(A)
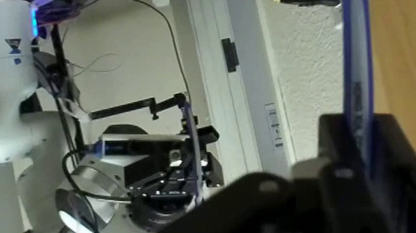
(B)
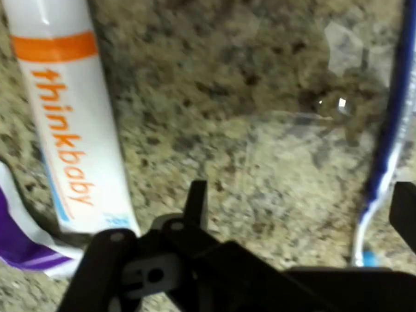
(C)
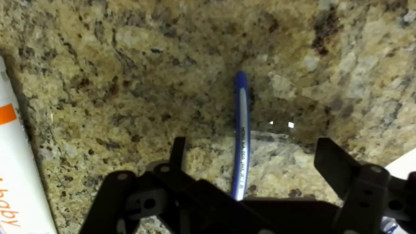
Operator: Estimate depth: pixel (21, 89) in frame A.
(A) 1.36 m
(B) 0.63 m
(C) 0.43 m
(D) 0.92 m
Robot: (A)
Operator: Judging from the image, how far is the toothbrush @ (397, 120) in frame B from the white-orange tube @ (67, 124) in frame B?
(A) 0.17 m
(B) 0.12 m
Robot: (A)
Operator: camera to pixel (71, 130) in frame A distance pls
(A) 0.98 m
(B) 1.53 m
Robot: (B)
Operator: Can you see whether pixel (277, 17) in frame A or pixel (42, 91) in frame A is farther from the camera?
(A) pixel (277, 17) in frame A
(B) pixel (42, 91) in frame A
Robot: (B)
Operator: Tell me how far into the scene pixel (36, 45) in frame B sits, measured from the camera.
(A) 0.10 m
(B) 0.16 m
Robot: (B)
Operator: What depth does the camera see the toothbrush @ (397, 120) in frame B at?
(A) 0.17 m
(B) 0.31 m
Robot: (A)
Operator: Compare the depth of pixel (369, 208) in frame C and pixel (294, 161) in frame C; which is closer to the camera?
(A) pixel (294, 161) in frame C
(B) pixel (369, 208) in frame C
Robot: (B)
